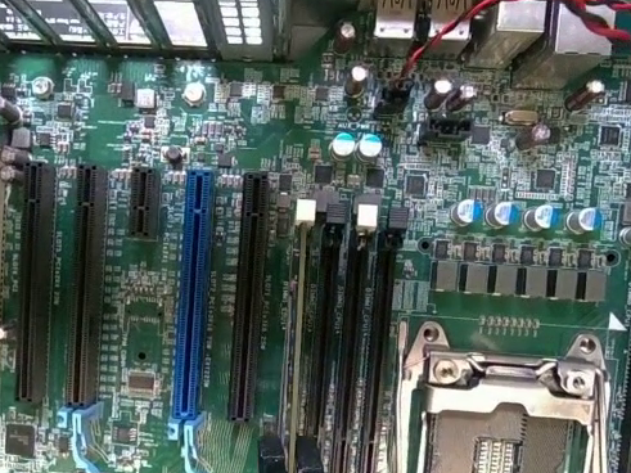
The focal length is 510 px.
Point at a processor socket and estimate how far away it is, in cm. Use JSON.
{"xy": [499, 444], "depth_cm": 18.4}
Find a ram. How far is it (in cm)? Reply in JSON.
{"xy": [296, 342], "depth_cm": 18.2}
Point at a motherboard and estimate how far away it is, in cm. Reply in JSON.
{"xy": [138, 270], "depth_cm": 19.2}
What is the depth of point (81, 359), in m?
0.186
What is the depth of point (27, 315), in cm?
18.8
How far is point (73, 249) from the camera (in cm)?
18.9
